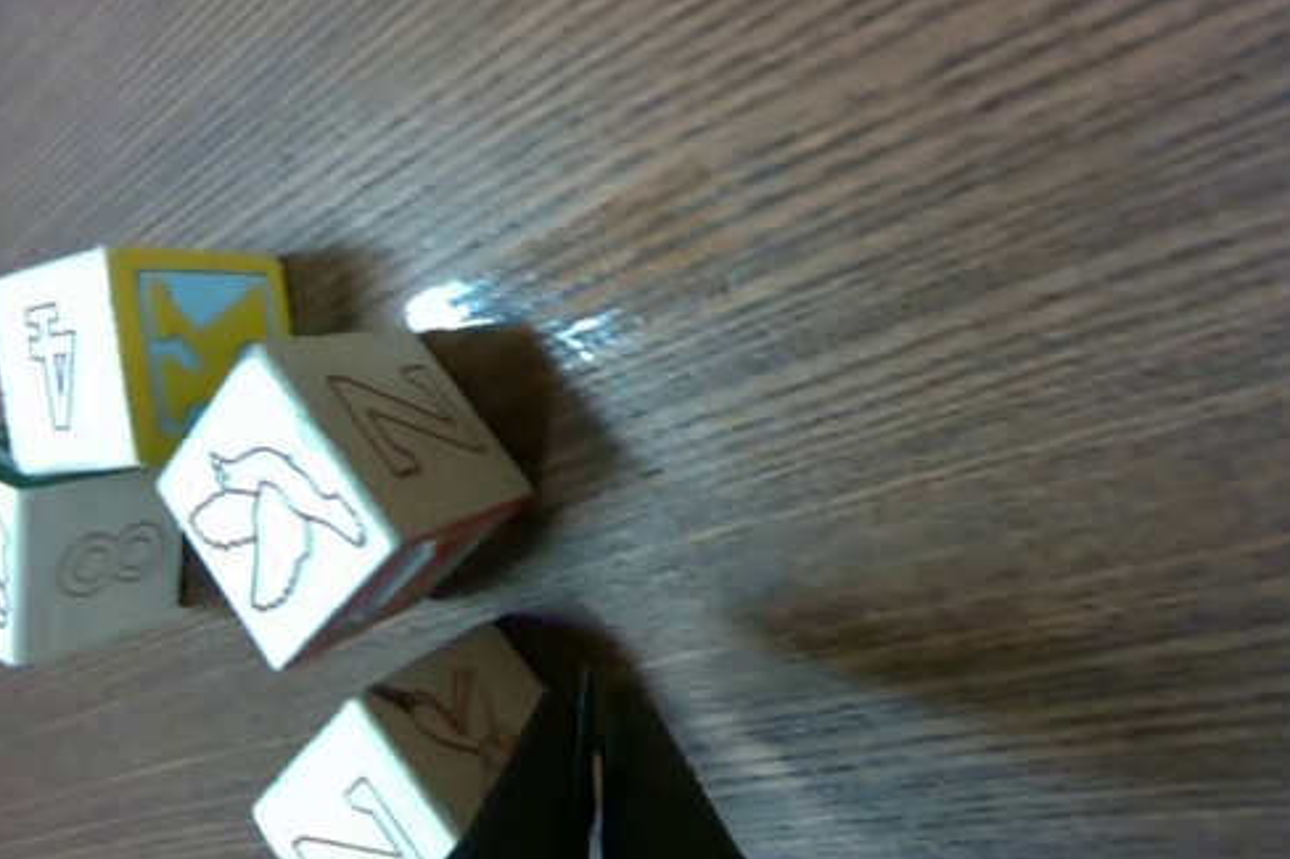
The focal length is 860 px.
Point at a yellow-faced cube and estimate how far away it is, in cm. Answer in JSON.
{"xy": [93, 352], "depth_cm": 11.4}
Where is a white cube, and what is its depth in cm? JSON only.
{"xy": [25, 553], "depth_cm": 13.0}
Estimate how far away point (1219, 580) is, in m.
0.08
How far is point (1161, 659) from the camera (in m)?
0.09
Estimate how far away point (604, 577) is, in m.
0.12
